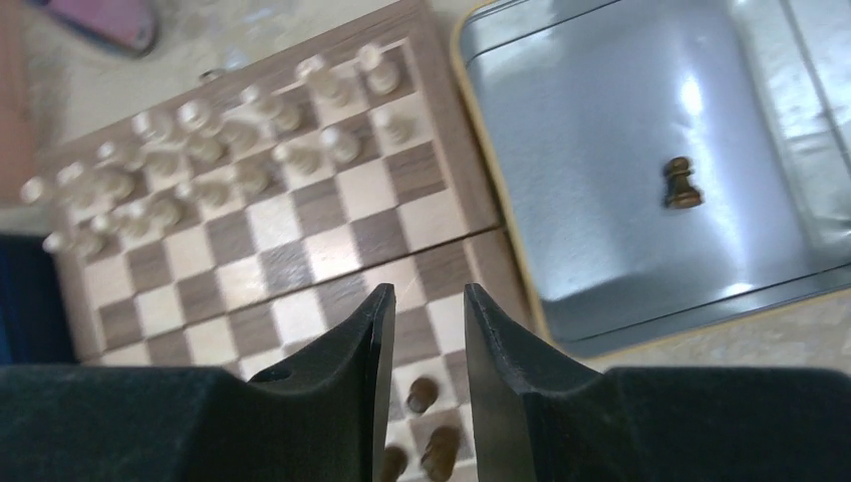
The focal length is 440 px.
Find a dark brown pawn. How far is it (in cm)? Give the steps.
Position in the image: (423, 387)
Opposite edges: (409, 406), (433, 382)
Span in the image = sqrt((433 - 409)**2 + (406 - 382)**2) = 34 px
Physical span ~ 1.9 cm
Distance from the camera = focal length * physical span / span in the image = 440 * 1.9 / 34 = 24.6 cm
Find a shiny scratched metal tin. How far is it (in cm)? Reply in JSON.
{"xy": [624, 84], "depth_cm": 25.2}
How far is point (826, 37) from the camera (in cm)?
22.7
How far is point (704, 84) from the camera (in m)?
0.24
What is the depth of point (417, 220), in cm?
24.7
